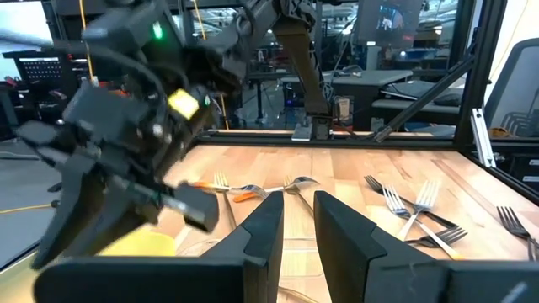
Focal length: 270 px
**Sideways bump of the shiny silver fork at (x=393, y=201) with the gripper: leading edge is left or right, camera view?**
Right.

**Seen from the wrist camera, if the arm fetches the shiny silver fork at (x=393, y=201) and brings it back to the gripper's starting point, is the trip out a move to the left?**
No.

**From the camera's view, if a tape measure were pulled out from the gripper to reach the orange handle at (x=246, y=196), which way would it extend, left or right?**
Left.

